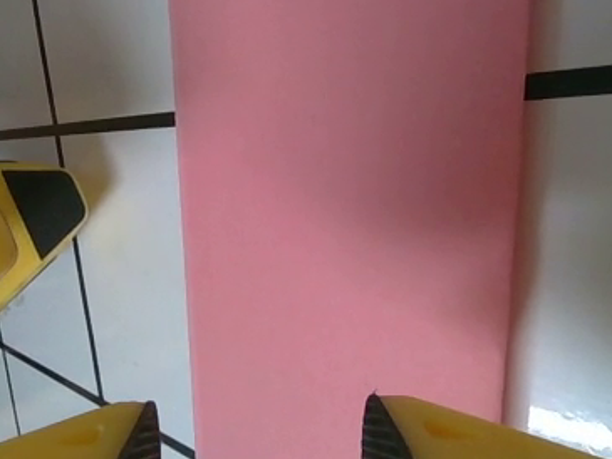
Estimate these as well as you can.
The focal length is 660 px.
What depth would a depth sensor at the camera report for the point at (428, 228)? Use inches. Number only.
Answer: 4.8
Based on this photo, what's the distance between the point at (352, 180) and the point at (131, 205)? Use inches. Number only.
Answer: 3.4
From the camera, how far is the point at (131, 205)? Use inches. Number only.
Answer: 7.6
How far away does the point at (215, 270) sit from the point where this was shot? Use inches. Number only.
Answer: 6.7
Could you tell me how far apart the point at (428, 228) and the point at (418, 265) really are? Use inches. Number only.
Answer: 0.3
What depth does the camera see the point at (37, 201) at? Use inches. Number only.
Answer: 7.4
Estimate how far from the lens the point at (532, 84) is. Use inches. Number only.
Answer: 4.0
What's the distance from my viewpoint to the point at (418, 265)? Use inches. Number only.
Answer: 4.9
